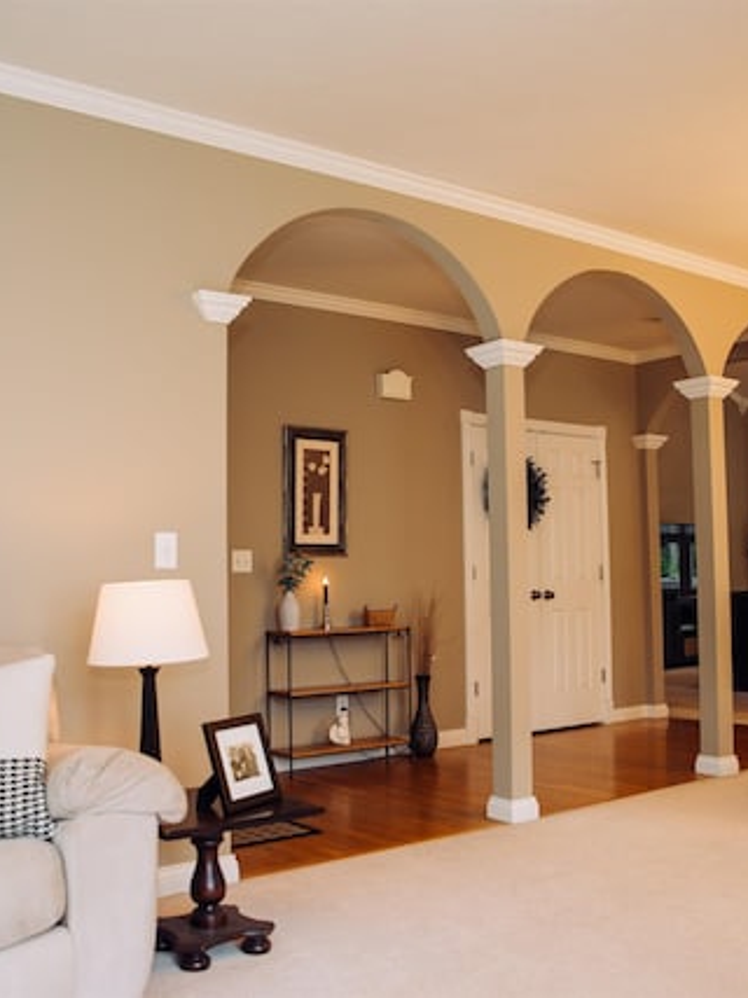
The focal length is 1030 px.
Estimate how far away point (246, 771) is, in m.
3.065
